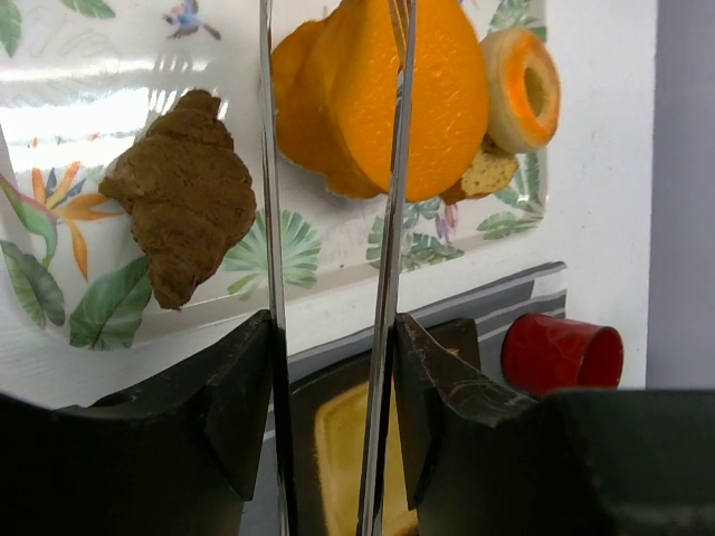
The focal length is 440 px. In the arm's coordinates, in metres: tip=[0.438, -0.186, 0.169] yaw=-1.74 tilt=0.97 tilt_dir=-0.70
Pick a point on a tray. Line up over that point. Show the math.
Tray: at (93, 67)
Spot straight below the gripper: (198, 281)
Offset right in the picture ~ -0.052 m
Offset up in the picture ~ 0.115 m
Picture right, in the arm's axes = (cos(yaw), sin(yaw)) = (cos(-1.74), sin(-1.74)) = (-0.168, -0.986)
Picture up, in the arm's axes = (-sin(yaw), cos(yaw)) = (0.986, -0.168)
Move = offset right * picture right + offset up * picture up = -0.052 * (-0.168, -0.986) + 0.115 * (0.986, -0.168) = (0.122, 0.032) m
New position = tip + move = (0.438, -0.186) + (0.122, 0.032) = (0.560, -0.154) m
Length of the move = sqrt(0.122**2 + 0.032**2) = 0.126 m
Lined up already (within 0.02 m)? 0.126 >= 0.02, so no
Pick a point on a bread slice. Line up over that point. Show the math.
Bread slice: at (493, 168)
Spot straight below the gripper: (198, 281)
Offset right in the picture ~ 0.242 m
Offset up in the picture ~ 0.084 m
Picture right, in the arm's axes = (cos(yaw), sin(yaw)) = (cos(-1.74), sin(-1.74)) = (-0.168, -0.986)
Picture up, in the arm's axes = (-sin(yaw), cos(yaw)) = (0.986, -0.168)
Move = offset right * picture right + offset up * picture up = 0.242 * (-0.168, -0.986) + 0.084 * (0.986, -0.168) = (0.042, -0.253) m
New position = tip + move = (0.438, -0.186) + (0.042, -0.253) = (0.480, -0.439) m
Length of the move = sqrt(0.042**2 + (-0.253)**2) = 0.256 m
Lined up already (within 0.02 m)? 0.256 >= 0.02, so no
